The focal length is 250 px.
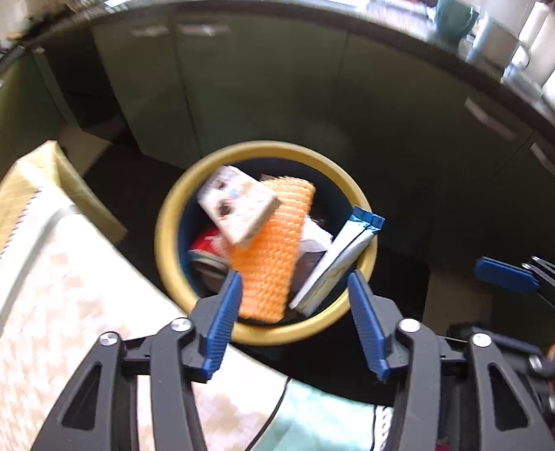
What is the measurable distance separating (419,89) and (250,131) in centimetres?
44.0

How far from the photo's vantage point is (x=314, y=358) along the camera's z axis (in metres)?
0.743

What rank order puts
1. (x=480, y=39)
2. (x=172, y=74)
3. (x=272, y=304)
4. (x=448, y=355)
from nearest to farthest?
1. (x=448, y=355)
2. (x=272, y=304)
3. (x=480, y=39)
4. (x=172, y=74)

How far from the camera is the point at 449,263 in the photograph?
31.24 inches

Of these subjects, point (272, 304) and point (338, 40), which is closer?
point (272, 304)

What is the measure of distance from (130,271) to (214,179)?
0.467 feet

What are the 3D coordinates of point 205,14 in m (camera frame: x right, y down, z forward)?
(-0.158, -0.425, 0.371)

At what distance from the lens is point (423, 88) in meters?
0.349

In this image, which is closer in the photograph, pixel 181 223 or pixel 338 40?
pixel 181 223

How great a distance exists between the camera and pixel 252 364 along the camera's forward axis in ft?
0.532

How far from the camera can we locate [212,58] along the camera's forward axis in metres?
0.472

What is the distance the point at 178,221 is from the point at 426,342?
25.0cm

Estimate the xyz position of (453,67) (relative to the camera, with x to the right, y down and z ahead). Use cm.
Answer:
(28.6, -25.9, 28.2)

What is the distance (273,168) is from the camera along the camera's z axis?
329 mm

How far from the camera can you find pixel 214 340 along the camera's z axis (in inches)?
3.17

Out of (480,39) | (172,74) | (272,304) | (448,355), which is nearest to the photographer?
(448,355)

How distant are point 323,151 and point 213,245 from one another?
0.445 m

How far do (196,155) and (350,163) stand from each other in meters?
0.553

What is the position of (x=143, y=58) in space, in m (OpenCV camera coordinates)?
(-0.384, -0.457, 0.523)

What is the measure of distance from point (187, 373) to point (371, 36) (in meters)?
0.467

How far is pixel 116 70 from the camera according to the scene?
1.966 ft

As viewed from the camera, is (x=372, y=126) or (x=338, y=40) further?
(x=372, y=126)

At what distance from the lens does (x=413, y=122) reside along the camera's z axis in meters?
0.420
